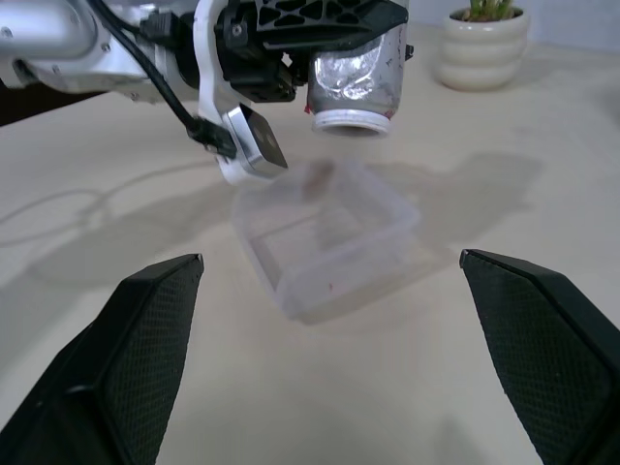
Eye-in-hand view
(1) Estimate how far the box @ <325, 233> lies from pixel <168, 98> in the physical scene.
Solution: About 16.2 centimeters.
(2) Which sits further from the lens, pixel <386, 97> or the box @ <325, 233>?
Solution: The box @ <325, 233>.
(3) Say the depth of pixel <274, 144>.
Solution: About 22.5 centimeters.
